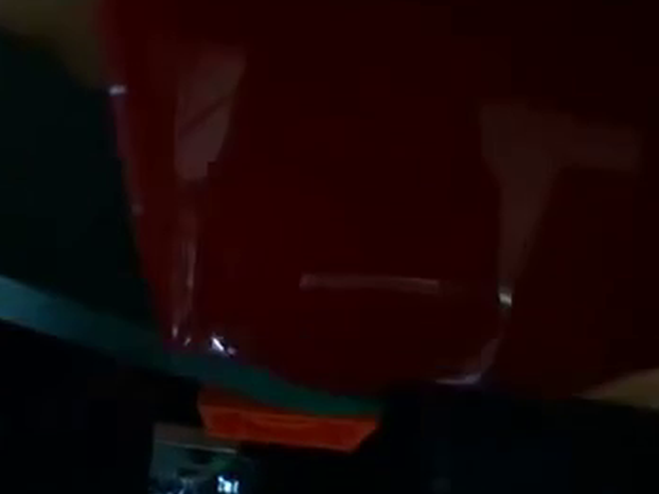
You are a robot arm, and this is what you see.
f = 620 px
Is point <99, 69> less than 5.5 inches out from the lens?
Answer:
Yes
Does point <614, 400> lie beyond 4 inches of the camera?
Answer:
Yes
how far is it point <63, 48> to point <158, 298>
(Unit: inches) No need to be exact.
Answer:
Approximately 1 inch
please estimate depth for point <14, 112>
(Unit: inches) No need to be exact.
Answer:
Approximately 2 inches
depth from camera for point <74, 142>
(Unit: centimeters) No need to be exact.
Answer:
Approximately 6 centimeters
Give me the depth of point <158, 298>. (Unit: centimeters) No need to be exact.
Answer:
Approximately 6 centimeters
